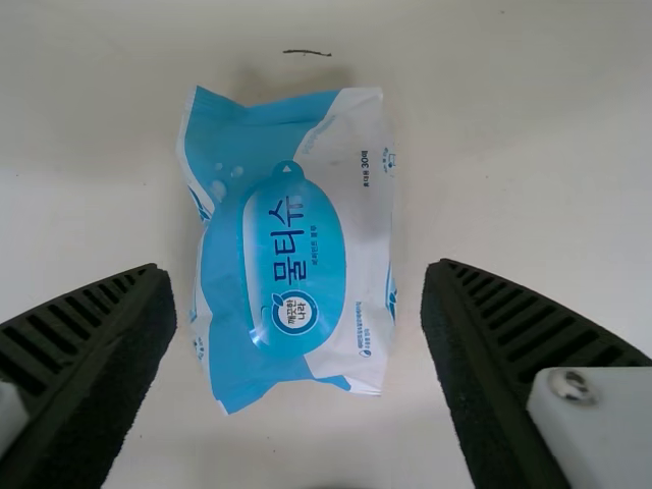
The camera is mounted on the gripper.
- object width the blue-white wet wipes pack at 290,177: 7.6 cm
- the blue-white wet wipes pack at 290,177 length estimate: 11.7 cm
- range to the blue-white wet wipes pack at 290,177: 14.7 cm
